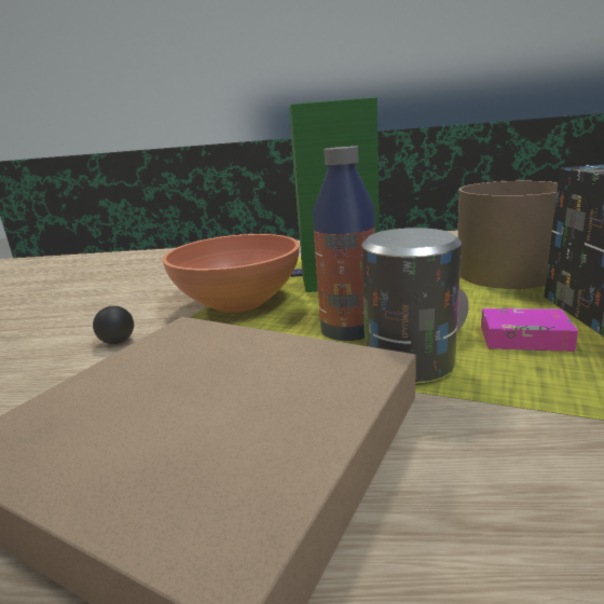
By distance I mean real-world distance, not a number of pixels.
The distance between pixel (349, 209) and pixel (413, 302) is 111 millimeters.
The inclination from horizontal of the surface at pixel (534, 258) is 87°.
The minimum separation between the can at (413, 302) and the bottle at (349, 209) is 27 millimeters.
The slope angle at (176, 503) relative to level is 0°.
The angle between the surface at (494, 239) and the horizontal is 88°.
